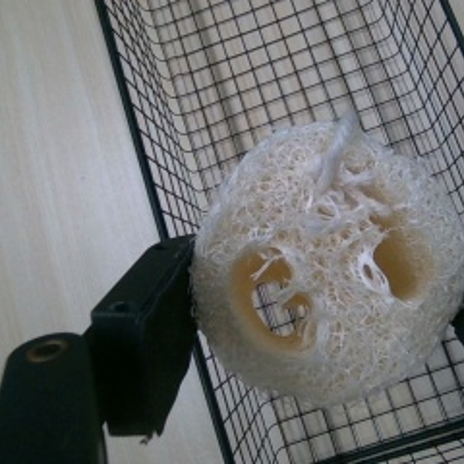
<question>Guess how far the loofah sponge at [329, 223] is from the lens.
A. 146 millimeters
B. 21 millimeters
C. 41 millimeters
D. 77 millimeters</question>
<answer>D</answer>
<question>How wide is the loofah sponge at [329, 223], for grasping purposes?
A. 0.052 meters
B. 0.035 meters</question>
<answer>A</answer>
